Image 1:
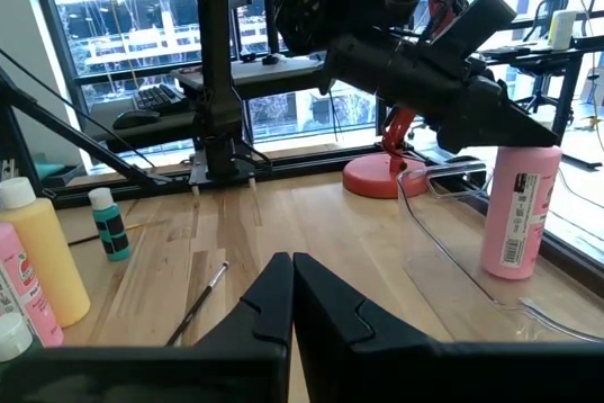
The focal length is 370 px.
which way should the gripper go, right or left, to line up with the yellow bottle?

left

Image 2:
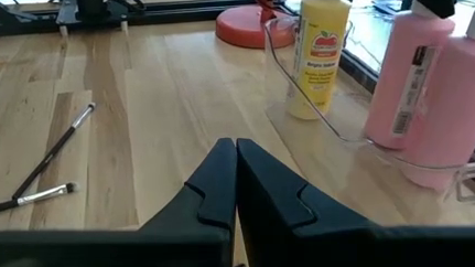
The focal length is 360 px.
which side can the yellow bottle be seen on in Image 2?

right

